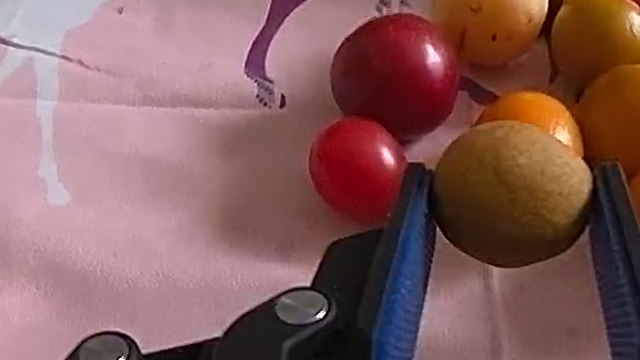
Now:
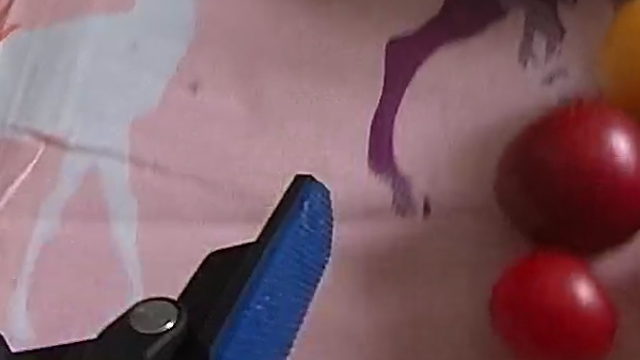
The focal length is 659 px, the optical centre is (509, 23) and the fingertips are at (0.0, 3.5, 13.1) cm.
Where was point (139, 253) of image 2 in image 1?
[54, 121]
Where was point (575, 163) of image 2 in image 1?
[387, 52]
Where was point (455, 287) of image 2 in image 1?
[292, 156]
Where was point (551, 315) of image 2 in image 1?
[354, 166]
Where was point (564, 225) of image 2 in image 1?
[378, 106]
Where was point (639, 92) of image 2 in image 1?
[454, 18]
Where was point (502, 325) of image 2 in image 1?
[315, 172]
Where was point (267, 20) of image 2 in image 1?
out of view
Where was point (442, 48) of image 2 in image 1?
out of view
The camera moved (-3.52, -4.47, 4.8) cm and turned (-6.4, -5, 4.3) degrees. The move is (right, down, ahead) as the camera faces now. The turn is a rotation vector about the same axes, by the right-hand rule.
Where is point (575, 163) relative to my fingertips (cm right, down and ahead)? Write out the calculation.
Same point in image 1: (387, 52)
Lens distortion: small
Without the rotation = (387, 52) rotated by (6.4, 5, -4.3) degrees = (445, -15)
Disparity in y = -15 − 163 = -178 px
Pixels from centre = -15 − 23 = -38 px
Depth = (focal length × move down − pixels from centre × move ahead) / disparity = (659 × (-4.47) − (-38) × 4.8) / (-178) = (-2945.73 − (-182.4)) / (-178) = -2763.33 / (-178) = 15.5 cm
Right of the camera = (x − centre x) × depth / focal length = (575 − 509) × 15.5 / 659 = 1.6 cm
Down from the camera = (y − centre y) × depth / focal length = (163 − 23) × 15.5 / 659 = 3.3 cm
Offset = (right, down, depth) − fingertips = (1.6, 3.3, 15.5) − (0.0, 3.5, 13.1) = (1.6, -0.2, 2.4) cm
Between the fingers? no
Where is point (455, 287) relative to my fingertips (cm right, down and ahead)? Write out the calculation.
Same point in image 1: (292, 156)
Lens distortion: large, but it has little effect on this depth
Without the rotation = (292, 156) rotated by (6.4, 5, -4.3) degrees = (365, 92)
Disparity in y = 92 − 287 = -195 px
Pixels from centre = 92 − 23 = 69 px
Depth = (focal length × move down − pixels from centre × move ahead) / disparity = (659 × (-4.47) − 69 × 4.8) / (-195) = (-2945.73 − 331.2) / (-195) = -3276.93 / (-195) = 16.8 cm
Right of the camera ≈ -1.5 cm
Down from the camera ≈ 7.2 cm
Offset = (right, down, depth) − fingertips = (-1.5, 7.2, 16.8) − (0.0, 3.5, 13.1) = (-1.5, 3.7, 3.7) cm
Between the fingers? no
